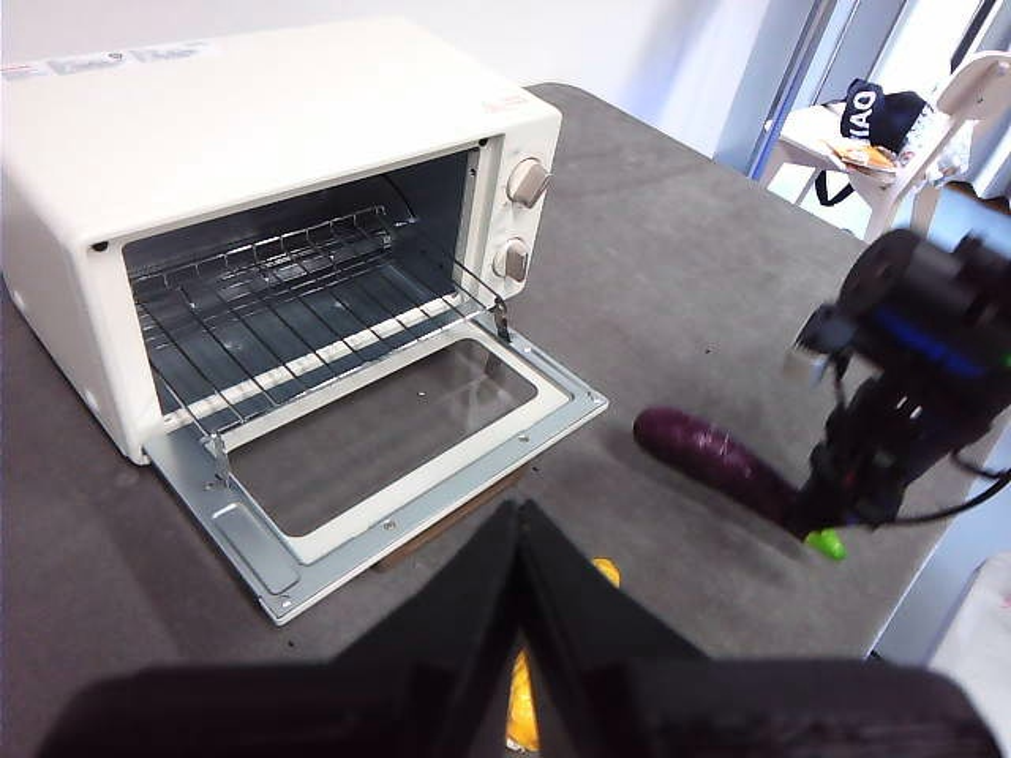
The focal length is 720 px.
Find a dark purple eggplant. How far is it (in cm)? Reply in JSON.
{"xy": [703, 450], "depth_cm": 54.7}
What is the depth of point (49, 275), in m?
0.417
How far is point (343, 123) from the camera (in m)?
0.480
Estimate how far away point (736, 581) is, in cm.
51.8
